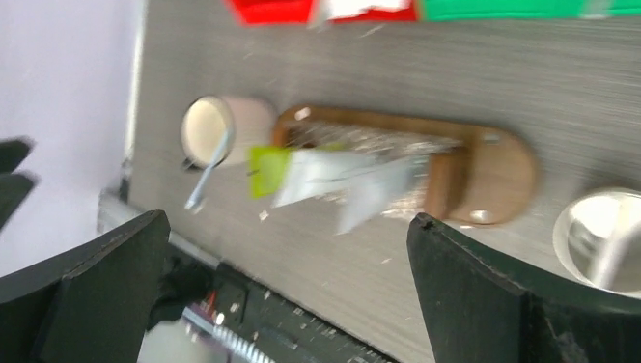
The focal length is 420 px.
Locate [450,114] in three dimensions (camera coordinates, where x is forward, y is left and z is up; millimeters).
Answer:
(450, -137, 71)

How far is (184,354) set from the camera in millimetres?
738

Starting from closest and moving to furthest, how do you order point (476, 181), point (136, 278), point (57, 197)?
point (136, 278)
point (476, 181)
point (57, 197)

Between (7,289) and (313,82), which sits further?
(313,82)

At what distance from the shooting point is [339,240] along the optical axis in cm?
54.3

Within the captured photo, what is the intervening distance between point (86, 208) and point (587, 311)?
903mm

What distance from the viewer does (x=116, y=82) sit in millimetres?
759

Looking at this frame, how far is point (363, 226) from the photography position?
1.713ft

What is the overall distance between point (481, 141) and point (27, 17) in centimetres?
66.2

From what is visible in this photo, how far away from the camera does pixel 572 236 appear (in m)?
0.36

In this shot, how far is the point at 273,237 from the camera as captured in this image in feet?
1.97

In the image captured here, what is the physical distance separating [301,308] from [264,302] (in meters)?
0.06

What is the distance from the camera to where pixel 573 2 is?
34.4 centimetres

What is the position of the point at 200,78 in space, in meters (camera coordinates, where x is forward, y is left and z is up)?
(0.634, 0.187, 0.160)

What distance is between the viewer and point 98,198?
2.708ft

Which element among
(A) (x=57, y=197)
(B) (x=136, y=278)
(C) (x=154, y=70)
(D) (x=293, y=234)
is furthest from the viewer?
(A) (x=57, y=197)

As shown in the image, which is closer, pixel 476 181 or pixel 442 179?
pixel 442 179

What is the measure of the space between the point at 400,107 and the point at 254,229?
0.28 meters

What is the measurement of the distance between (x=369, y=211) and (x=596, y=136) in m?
0.22

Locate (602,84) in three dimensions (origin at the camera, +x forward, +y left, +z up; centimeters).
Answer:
(37.9, -24.8, 8.6)

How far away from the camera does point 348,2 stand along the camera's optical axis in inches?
17.04

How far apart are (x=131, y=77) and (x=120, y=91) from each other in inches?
1.37

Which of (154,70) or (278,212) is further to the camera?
(154,70)
